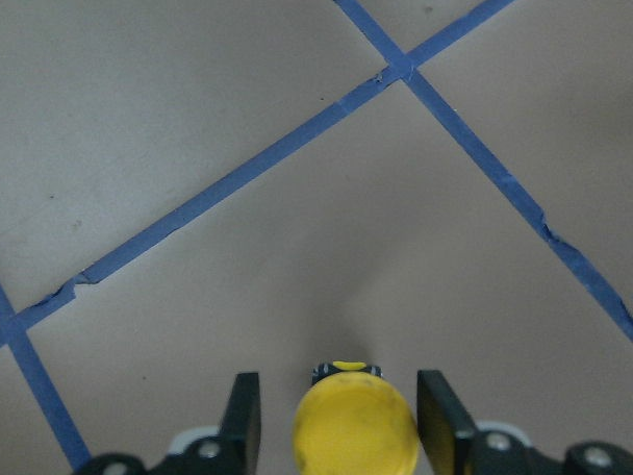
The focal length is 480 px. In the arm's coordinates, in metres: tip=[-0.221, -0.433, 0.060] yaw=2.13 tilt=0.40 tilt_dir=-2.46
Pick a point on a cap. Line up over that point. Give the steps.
Cap: at (355, 429)
Spot straight below the gripper: (338, 402)
Error right in the image ≈ 0.004 m
Error up in the image ≈ -0.006 m
Image right, in the arm's axes = (cos(yaw), sin(yaw)) = (cos(2.13), sin(2.13)) = (-0.531, 0.848)
Image up, in the arm's axes = (-sin(yaw), cos(yaw)) = (-0.848, -0.531)
Move = error right * image right + error up * image up = 0.004 * (-0.531, 0.848) + (-0.006) * (-0.848, -0.531) = (0.003, 0.007) m
New position = tip + move = (-0.221, -0.433) + (0.003, 0.007) = (-0.218, -0.426) m
Distance to move = sqrt(0.003^2 + 0.007^2) = 0.008 m
Lined up before the move (within 0.02 m)? 0.008 < 0.02, so yes
